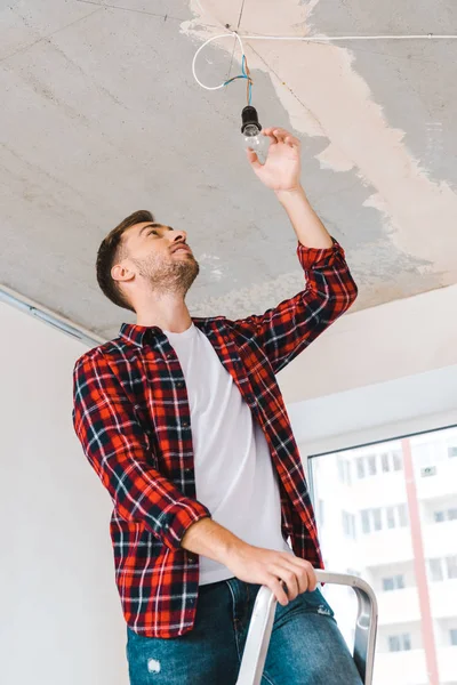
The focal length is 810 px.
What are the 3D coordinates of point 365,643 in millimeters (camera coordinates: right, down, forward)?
(225, 496, 1327)

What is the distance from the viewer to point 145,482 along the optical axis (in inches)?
51.4

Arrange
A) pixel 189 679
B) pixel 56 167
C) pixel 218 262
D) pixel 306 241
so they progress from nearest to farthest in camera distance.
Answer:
pixel 189 679
pixel 306 241
pixel 56 167
pixel 218 262

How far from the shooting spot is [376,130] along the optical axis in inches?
97.3

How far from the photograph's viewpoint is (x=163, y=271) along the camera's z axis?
181 cm

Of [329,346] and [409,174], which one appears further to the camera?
[329,346]

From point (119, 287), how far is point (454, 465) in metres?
1.97

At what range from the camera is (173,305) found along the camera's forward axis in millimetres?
1762

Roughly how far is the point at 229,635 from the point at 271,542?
175 millimetres

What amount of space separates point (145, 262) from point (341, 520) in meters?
2.06

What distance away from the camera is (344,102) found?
2.36 meters

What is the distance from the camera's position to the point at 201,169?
2.62 meters

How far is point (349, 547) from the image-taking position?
3443 millimetres

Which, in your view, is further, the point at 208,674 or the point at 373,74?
the point at 373,74

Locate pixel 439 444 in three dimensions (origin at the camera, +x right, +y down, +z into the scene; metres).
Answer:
(0.90, 0.44, 3.44)

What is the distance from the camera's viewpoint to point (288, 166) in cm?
175

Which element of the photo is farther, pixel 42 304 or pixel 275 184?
pixel 42 304

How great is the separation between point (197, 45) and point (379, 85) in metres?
0.54

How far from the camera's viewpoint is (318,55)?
2.19 metres

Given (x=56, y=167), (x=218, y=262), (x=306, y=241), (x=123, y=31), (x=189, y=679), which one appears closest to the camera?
(x=189, y=679)

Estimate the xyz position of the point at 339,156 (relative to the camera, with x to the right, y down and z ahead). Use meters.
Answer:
(0.36, -0.59, 2.57)

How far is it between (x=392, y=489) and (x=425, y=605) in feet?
1.62

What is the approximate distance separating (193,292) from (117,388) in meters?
1.87
